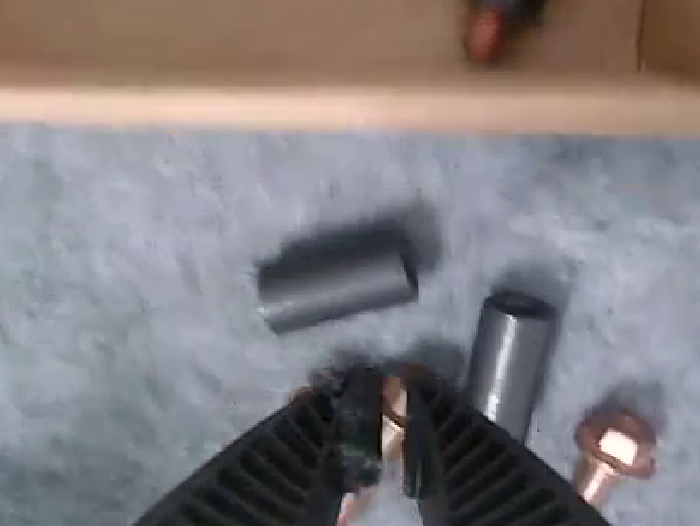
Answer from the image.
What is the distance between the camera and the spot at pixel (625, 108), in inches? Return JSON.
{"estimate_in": 4.0}
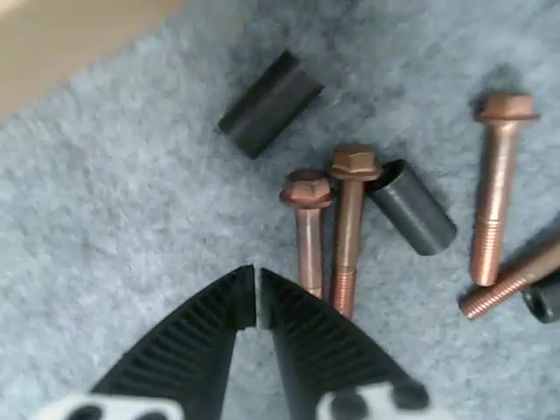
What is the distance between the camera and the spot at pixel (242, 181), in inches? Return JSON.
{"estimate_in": 6.4}
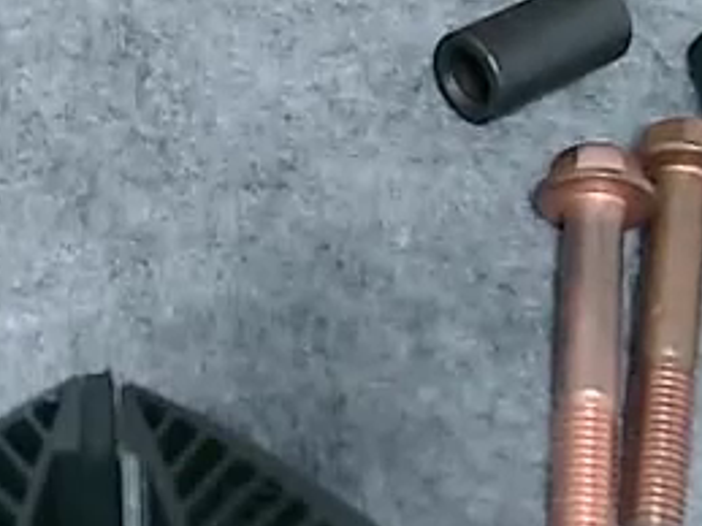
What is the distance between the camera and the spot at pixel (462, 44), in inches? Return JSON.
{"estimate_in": 8.1}
